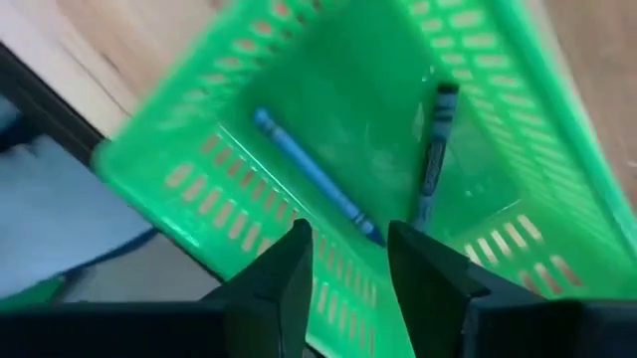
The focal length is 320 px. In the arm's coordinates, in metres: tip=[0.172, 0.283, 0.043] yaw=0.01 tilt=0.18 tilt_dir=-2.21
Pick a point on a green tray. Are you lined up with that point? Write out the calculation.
Green tray: pixel (299, 119)
Where the gripper would land: (358, 166)
Gap right in the picture ≈ -0.027 m
Gap up in the picture ≈ 0.022 m
Picture right, in the arm's axes = (cos(yaw), sin(yaw)) = (cos(0.01), sin(0.01)) = (1.000, 0.010)
Picture up, in the arm's axes = (-sin(yaw), cos(yaw)) = (-0.010, 1.000)
Move = gap right · picture right + gap up · picture up = -0.027 · (1.000, 0.010) + 0.022 · (-0.010, 1.000) = (-0.027, 0.022) m
New position = tip + move = (0.172, 0.283) + (-0.027, 0.022) = (0.145, 0.305) m
Length of the move = √((-0.027)² + 0.022²) = 0.035 m
Lined up (within 0.02 m)? 0.035 ≥ 0.02, so no
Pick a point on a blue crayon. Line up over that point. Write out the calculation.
Blue crayon: pixel (318, 184)
Where the gripper would land: (358, 166)
Gap right in the picture ≈ -0.018 m
Gap up in the picture ≈ -0.009 m
Picture right, in the arm's axes = (cos(yaw), sin(yaw)) = (cos(0.01), sin(0.01)) = (1.000, 0.010)
Picture up, in the arm's axes = (-sin(yaw), cos(yaw)) = (-0.010, 1.000)
Move = gap right · picture right + gap up · picture up = -0.018 · (1.000, 0.010) + (-0.009) · (-0.010, 1.000) = (-0.018, -0.009) m
New position = tip + move = (0.172, 0.283) + (-0.018, -0.009) = (0.154, 0.274) m
Length of the move = √((-0.018)² + (-0.009)²) = 0.02012 m
Lined up before moving (within 0.02 m)? 0.02012 ≥ 0.02, so no
